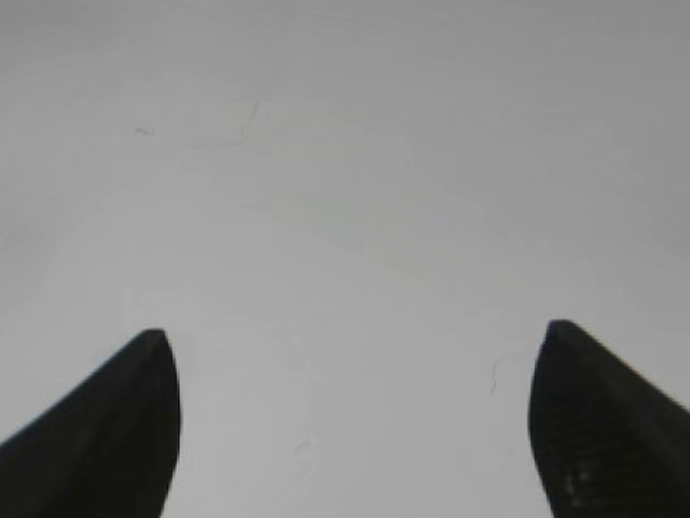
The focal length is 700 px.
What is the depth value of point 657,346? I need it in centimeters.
It's roughly 35.0 centimeters from the lens.
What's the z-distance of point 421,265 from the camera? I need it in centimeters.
It's roughly 37.8 centimeters from the lens.
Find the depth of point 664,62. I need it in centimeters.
It's roughly 47.0 centimeters from the lens.
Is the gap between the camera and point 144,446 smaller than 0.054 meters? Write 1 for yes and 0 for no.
0
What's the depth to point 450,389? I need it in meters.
It's about 0.338 meters away.
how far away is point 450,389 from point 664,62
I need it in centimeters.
Somewhere around 28.8 centimeters.
